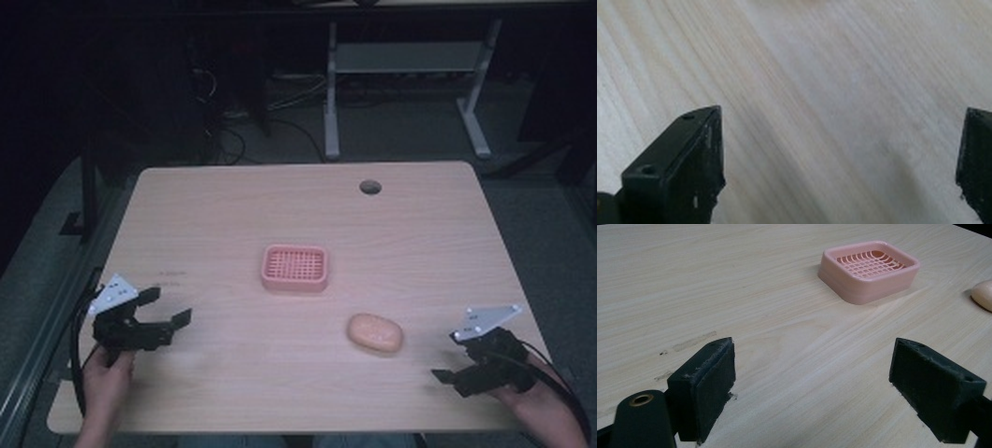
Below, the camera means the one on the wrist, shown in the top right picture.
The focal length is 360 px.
Could you estimate how far the spot at (817, 61) is from the camera, in metres? A rough figure will do. 0.14m from the camera.
Please report the distance between the lens and the spot at (726, 43). In metres, please. A rough figure will do. Depth: 0.14m.
Estimate how far from the lens the spot at (773, 157) is. In metres, please. A rough figure will do. Depth: 0.13m.
Camera-to-spot at (944, 5) range, in metres? A rough figure will do. I'd say 0.14m.
In this picture, how far from the camera is the spot at (600, 41), in metres? A rough figure will do. I'd say 0.14m.
